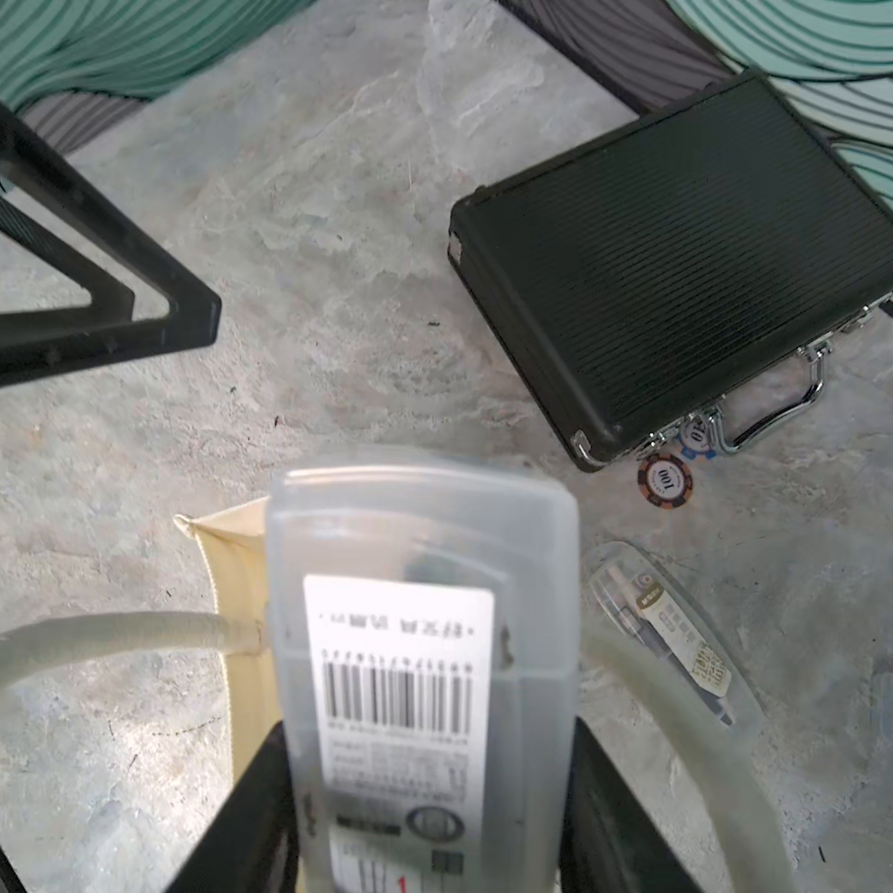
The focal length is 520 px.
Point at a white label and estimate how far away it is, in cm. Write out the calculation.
Pixel: (399, 639)
Edge pixels: (320, 747), (484, 752)
Size in the image = √((484 − 320)² + (752 − 747)²) = 164 px
True size ≈ 2.3 cm
Depth = focal length × true size / size in the image = 520 × 2.3 / 164 = 7.3 cm
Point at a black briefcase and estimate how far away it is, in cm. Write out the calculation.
Pixel: (680, 254)
Edge pixels: (520, 373), (849, 169)
Size in the image = √((849 − 520)² + (373 − 169)²) = 387 px
True size ≈ 30.2 cm
Depth = focal length × true size / size in the image = 520 × 30.2 / 387 = 40.6 cm
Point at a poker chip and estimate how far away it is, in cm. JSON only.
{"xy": [665, 478], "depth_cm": 38.5}
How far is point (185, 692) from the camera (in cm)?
33.0
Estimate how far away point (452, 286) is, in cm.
43.0
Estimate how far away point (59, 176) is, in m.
0.121
